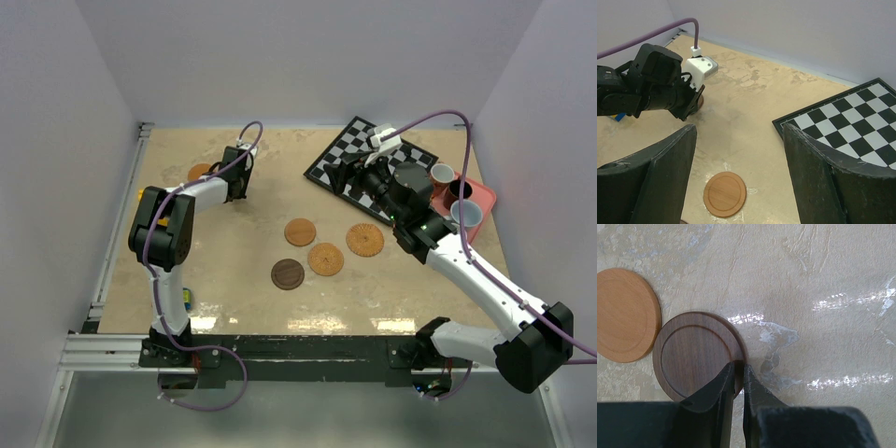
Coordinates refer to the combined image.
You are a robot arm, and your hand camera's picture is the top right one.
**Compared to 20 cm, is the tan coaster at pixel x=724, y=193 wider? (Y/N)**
N

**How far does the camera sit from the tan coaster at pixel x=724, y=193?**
The distance between the lens and the tan coaster at pixel x=724, y=193 is 41.8 cm.

